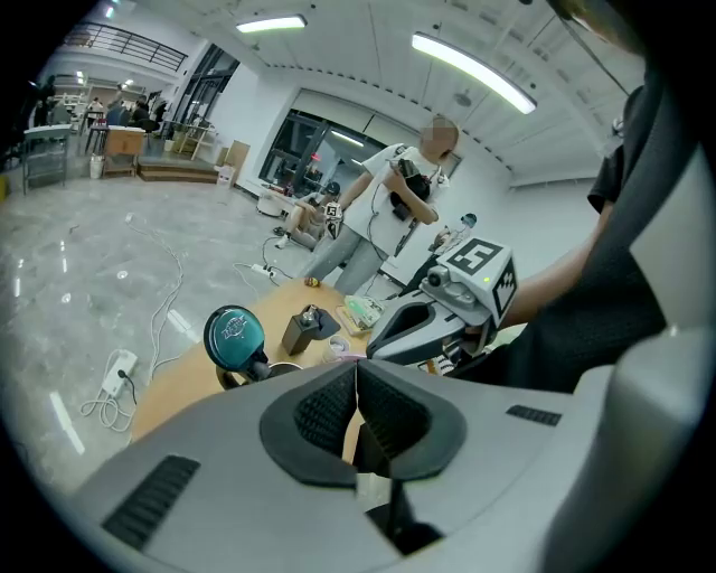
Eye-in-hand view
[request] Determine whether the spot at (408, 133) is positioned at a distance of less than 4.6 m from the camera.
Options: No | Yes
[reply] Yes
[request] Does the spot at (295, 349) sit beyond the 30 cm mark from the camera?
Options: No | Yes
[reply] Yes
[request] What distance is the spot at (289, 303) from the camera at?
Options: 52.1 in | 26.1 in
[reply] 26.1 in
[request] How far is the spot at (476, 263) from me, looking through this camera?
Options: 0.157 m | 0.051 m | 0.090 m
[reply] 0.157 m
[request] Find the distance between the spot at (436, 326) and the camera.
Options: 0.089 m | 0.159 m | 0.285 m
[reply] 0.159 m
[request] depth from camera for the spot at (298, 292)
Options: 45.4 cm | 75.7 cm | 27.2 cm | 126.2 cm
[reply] 75.7 cm
